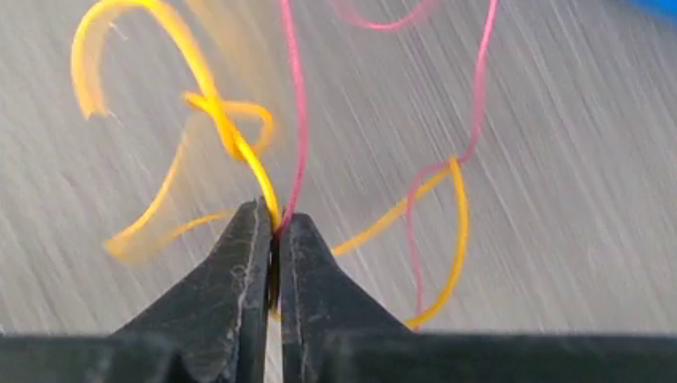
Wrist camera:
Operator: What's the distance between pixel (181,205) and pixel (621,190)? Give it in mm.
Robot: About 248 mm apart.
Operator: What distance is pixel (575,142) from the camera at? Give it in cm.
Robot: 39.8 cm from the camera.
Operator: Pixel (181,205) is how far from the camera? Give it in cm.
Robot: That's 38.3 cm.
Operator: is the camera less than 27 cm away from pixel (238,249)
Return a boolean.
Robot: true
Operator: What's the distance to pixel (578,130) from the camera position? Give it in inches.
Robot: Maybe 15.7 in.
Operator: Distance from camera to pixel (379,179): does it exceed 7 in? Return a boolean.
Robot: true
